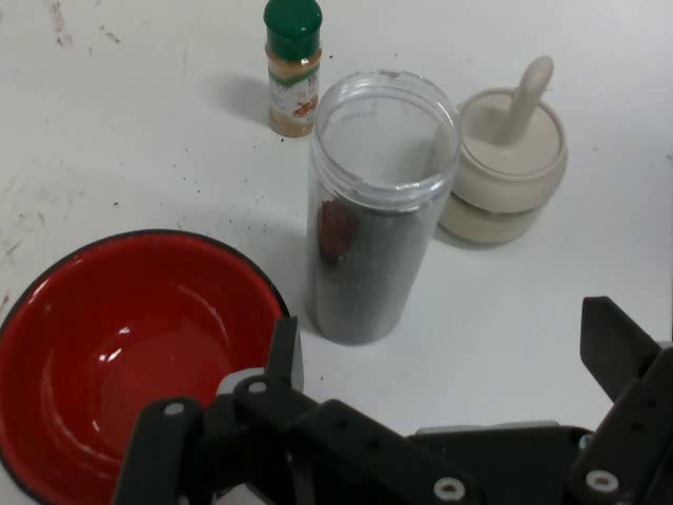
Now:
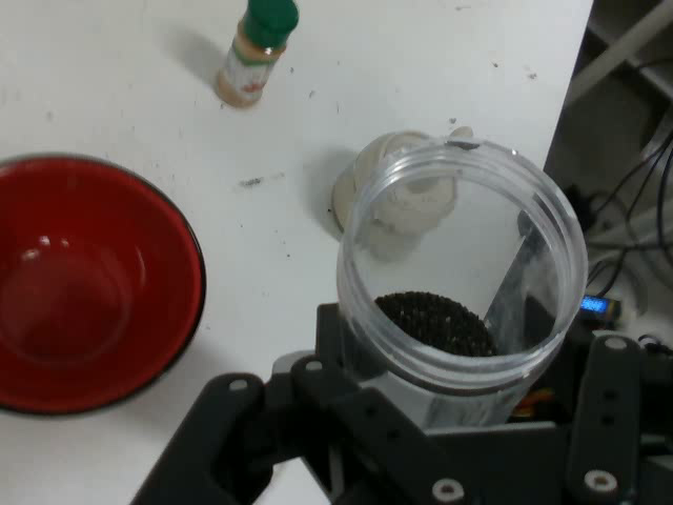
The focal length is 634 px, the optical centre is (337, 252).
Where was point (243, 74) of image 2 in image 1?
[288, 97]
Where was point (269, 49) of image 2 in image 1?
[305, 60]
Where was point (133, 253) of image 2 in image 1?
[219, 317]
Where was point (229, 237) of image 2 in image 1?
hidden
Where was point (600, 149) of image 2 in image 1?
out of view
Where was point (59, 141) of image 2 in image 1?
[129, 226]
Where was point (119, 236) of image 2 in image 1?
[200, 303]
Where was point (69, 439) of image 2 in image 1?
out of view
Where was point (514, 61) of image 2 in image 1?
out of view
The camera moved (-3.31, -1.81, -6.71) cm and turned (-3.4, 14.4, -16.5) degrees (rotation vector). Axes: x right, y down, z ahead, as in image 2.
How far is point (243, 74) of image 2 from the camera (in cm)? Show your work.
Same point in image 1: (288, 97)
Lens distortion: small
With the camera's turn undone = (288, 97) rotated by (3.4, -14.4, 16.5) degrees = (177, 17)
Disparity in x = 177 - 243 = -66 px
Pixels from centre = 177 - 337 = -160 px
Depth = (focal length · move right - pixels from centre · move ahead) / disparity = (634 · (-3.31) - (-160) · (-6.71)) / (-66) = (-2098.54 - 1073.6) / (-66) = -3172.14 / (-66) = 48.1 cm
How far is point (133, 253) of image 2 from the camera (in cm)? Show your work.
Same point in image 1: (219, 317)
Lens distortion: small
With the camera's turn undone = (219, 317) rotated by (3.4, -14.4, 16.5) degrees = (35, 220)
Disparity in x = 35 - 133 = -98 px
Pixels from centre = 35 - 337 = -302 px
Depth = (focal length · move right - pixels from centre · move ahead) / disparity = (634 · (-3.31) - (-302) · (-6.71)) / (-98) = (-2098.54 - 2026.42) / (-98) = -4124.96 / (-98) = 42.1 cm
